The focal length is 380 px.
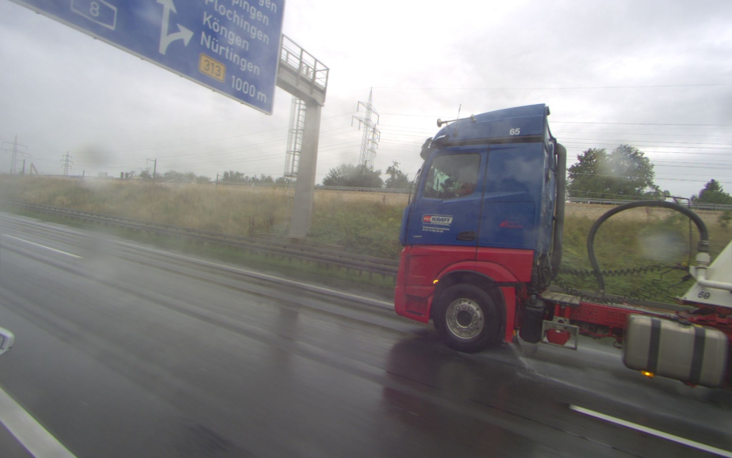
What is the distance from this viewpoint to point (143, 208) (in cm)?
3067

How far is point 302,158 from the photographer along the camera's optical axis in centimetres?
1904

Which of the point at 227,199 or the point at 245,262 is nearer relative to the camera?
the point at 245,262

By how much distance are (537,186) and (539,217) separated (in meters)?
0.44

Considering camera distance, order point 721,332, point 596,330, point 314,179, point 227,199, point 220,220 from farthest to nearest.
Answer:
point 227,199 > point 220,220 > point 314,179 > point 596,330 > point 721,332

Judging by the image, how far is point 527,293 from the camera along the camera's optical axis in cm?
534

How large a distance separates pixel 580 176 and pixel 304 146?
612 inches

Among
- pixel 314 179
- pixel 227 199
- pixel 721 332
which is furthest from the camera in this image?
pixel 227 199

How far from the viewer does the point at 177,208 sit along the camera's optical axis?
94.2ft

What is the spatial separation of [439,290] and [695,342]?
3.21 m

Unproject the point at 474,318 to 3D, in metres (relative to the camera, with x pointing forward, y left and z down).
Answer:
(5.69, -1.61, 1.16)

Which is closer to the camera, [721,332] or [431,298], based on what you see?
[721,332]

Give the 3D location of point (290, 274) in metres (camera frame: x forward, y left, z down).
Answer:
(15.46, 3.19, 1.38)

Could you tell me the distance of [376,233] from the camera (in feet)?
63.6

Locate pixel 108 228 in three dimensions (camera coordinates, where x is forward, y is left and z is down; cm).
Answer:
(2362, 1629, -66)

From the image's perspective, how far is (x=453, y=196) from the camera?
19.8 feet

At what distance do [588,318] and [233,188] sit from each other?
30.0m

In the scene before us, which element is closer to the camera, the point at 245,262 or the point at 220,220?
the point at 245,262

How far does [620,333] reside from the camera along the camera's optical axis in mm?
5596

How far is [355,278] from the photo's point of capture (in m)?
13.7

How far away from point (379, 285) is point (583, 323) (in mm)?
8447

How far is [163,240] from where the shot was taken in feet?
66.4

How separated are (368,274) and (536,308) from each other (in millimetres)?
9009
